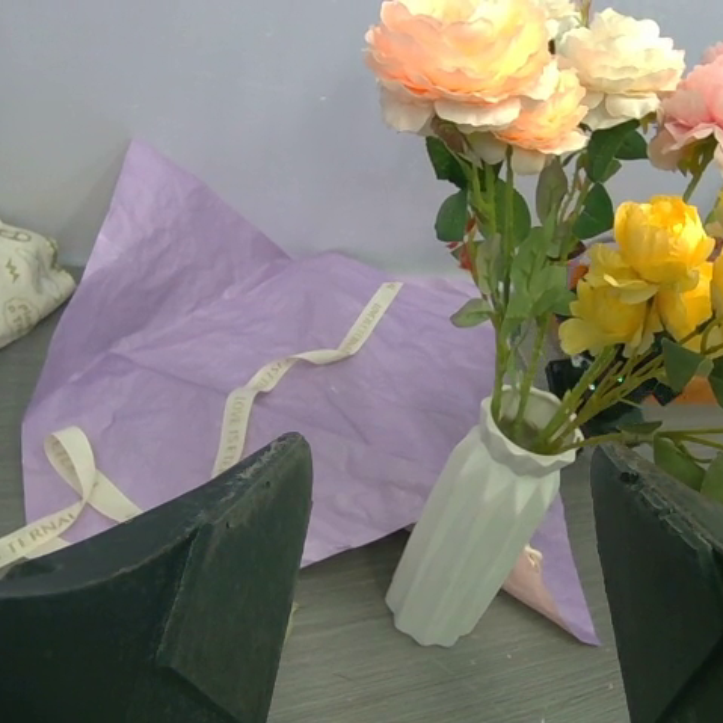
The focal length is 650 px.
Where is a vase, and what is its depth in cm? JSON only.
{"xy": [497, 486], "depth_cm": 42.1}
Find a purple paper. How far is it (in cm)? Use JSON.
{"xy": [193, 305], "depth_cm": 74.1}
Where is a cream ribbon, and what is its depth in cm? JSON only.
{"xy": [12, 547], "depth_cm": 49.0}
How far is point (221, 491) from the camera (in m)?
0.105
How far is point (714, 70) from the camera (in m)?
0.329
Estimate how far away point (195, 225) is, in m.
0.739
